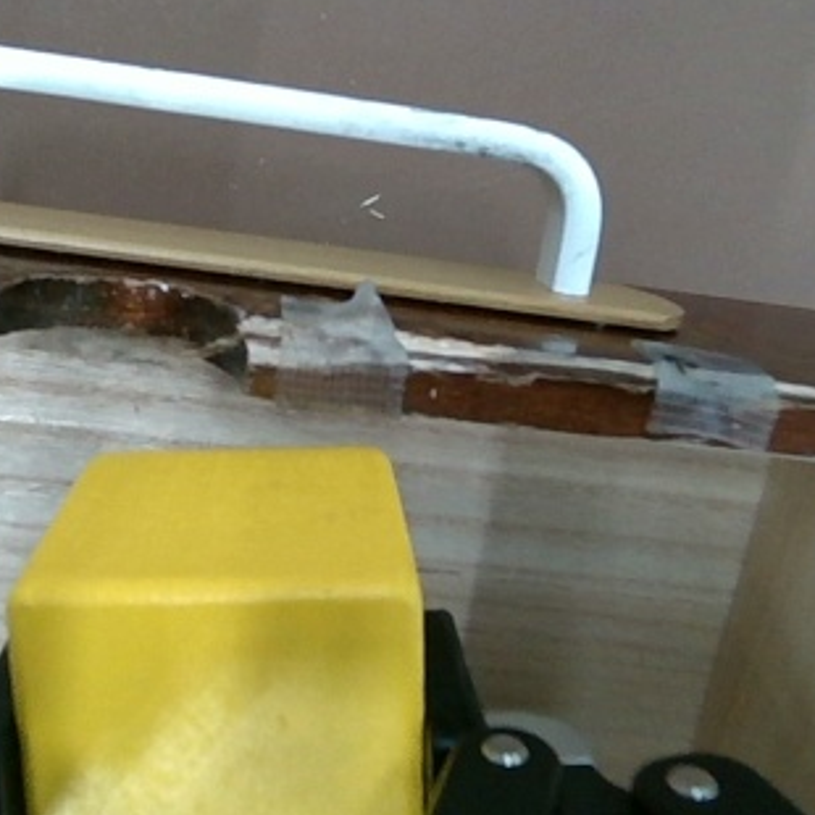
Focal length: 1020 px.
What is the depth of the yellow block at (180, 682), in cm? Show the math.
Physical span ≈ 4.9 cm
Endpoints: (14, 682), (421, 682)
Span in pixels = 421 − 14 = 407 px
Depth = focal length × physical span / span in pixels = 1020 × 4.9 / 407 = 12.3 cm
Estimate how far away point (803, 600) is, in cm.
22.4
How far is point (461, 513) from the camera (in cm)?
24.0
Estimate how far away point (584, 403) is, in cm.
16.3
